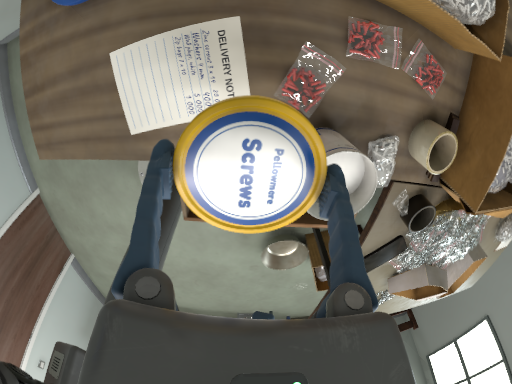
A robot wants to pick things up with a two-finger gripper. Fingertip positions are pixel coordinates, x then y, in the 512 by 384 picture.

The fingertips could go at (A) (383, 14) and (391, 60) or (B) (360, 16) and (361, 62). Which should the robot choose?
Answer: B

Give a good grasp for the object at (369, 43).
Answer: [[351, 60], [378, 21]]

